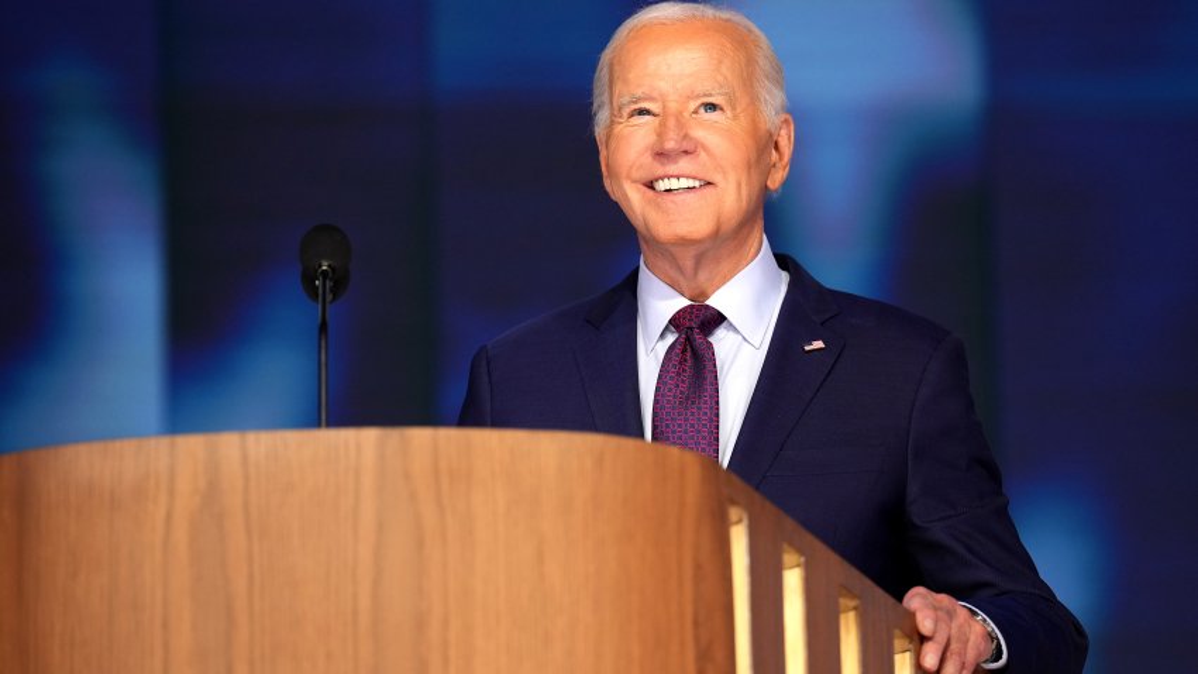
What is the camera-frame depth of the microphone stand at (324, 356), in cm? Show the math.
Opposite edges: (324, 265), (324, 428)
Actual span across the line of sight ~ 21.2 cm
Apparent span = 428 - 265 = 163 px
Focal length ~ 4210 px
Depth = focal length * actual span / apparent span = 4210 * 21.2 / 163 = 547.6 cm
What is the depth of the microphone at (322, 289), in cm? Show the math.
Opposite edges: (324, 223), (324, 428)
Actual span across the line of sight ~ 27.6 cm
Apparent span = 428 - 223 = 205 px
Depth = focal length * actual span / apparent span = 4210 * 27.6 / 205 = 566.8 cm
